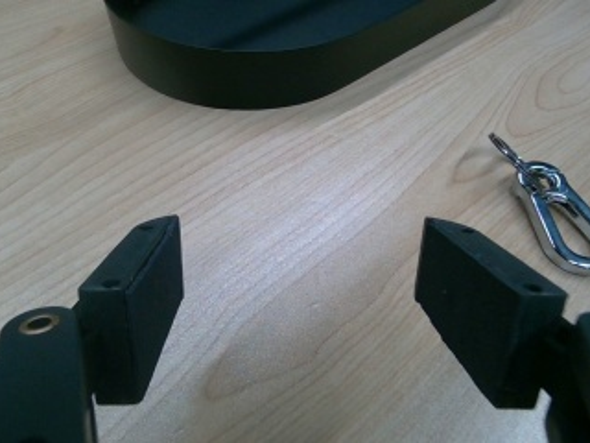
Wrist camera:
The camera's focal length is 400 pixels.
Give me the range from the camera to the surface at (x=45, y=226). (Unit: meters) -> Close to 0.144m.
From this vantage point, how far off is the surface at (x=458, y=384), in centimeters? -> Depth: 12.4cm.
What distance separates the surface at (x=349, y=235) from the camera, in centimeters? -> Looks like 15.3cm.
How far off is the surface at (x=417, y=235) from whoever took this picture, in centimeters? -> Close to 15.6cm.
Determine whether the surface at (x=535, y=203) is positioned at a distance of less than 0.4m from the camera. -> yes
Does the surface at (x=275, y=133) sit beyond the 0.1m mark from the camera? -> yes
